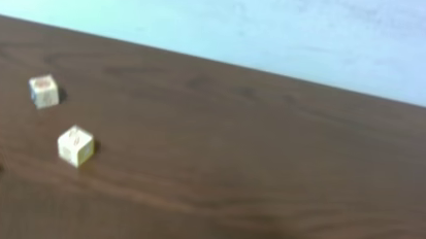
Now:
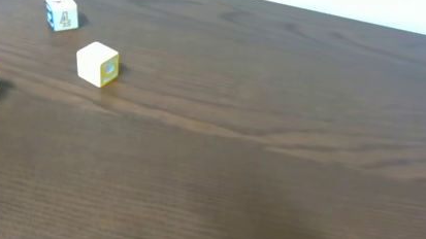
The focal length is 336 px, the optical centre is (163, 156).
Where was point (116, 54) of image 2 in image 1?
[90, 139]
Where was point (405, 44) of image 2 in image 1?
[348, 105]
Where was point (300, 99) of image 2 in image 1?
[251, 169]
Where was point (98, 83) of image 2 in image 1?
[76, 165]
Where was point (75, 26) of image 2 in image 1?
[56, 102]
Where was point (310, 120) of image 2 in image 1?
[258, 189]
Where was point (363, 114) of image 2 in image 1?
[303, 181]
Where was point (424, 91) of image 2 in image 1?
[358, 153]
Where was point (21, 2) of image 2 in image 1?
[7, 78]
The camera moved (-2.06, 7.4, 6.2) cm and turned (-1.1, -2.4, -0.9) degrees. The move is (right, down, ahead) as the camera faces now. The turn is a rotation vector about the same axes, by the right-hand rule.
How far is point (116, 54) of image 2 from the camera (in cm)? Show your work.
Match in image 1: (90, 139)
Lens distortion: small
With the camera's turn undone = (90, 139) rotated by (1.1, 2.4, 0.9) degrees = (105, 132)
Parallax in y = 132 − 54 = 78 px
Pixels from centre = 132 − 156 = -24 px
Depth = (focal length × move down − pixels from centre × move ahead) / parallax = (336 × 7.4 − (-24) × 6.2) / 78 = (2486.4 − (-148.8)) / 78 = 2635.2 / 78 = 33.8 cm
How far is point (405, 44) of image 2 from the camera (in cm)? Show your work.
Match in image 1: (348, 105)
Lens distortion: small
With the camera's turn undone = (348, 105) rotated by (1.1, 2.4, 0.9) degrees = (368, 100)
Parallax in y = 100 − 44 = 56 px
Pixels from centre = 100 − 156 = -56 px
Depth = (focal length × move down − pixels from centre × move ahead) / parallax = (336 × 7.4 − (-56) × 6.2) / 56 = (2486.4 − (-347.2)) / 56 = 2833.6 / 56 = 50.6 cm
